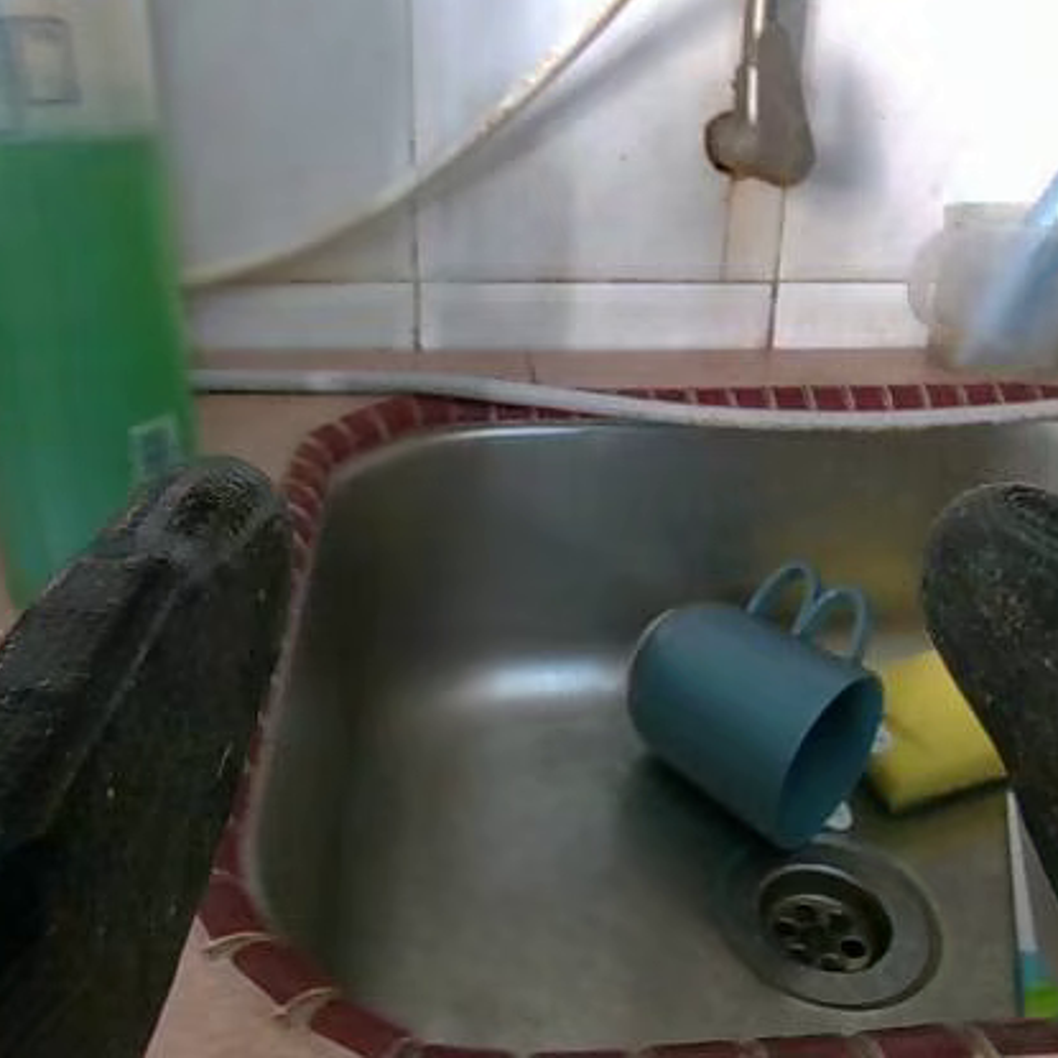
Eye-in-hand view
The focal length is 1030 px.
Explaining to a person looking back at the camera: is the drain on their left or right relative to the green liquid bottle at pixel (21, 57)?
left
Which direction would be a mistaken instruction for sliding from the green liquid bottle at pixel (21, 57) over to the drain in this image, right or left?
left
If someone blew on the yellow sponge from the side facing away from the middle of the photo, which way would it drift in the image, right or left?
left
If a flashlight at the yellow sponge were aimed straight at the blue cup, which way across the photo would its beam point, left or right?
left
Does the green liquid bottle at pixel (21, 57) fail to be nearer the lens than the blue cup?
no
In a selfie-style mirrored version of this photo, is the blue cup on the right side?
no
